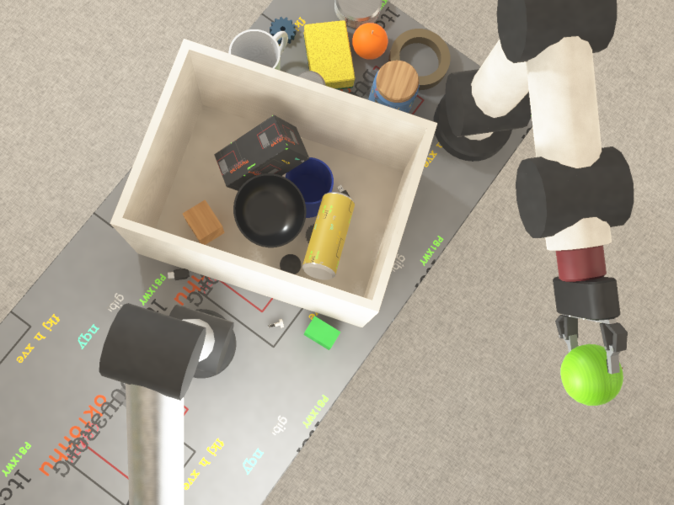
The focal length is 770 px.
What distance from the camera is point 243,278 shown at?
1.194 metres

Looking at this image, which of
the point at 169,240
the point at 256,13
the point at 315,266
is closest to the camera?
the point at 169,240

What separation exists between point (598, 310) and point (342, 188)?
52.7 centimetres

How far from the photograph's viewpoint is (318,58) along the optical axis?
4.459 ft

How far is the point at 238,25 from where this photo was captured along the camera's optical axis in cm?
208.6

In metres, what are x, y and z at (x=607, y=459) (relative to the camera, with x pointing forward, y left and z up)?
(1.931, -0.675, -0.519)

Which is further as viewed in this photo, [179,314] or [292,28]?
[292,28]

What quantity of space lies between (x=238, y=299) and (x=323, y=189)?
0.785ft

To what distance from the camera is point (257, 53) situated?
4.460ft

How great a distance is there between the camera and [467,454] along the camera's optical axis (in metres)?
1.908

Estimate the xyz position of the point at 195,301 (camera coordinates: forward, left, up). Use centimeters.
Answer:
(129.8, 23.9, -8.3)

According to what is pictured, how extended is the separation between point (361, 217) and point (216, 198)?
251 mm

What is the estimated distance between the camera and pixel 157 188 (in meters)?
1.237

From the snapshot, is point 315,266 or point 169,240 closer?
point 169,240

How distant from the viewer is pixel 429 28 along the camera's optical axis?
6.974 feet

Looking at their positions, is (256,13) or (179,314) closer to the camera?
(179,314)

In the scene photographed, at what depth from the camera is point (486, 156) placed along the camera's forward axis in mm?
1365

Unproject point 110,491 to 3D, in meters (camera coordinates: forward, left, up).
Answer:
(1.229, 0.360, -0.382)

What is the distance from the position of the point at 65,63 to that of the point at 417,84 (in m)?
1.144

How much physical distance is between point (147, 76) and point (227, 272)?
104.2cm

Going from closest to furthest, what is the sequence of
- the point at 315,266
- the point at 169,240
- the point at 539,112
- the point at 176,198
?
the point at 539,112
the point at 169,240
the point at 315,266
the point at 176,198

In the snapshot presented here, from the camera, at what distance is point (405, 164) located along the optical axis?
1.330 m

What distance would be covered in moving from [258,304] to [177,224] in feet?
0.640
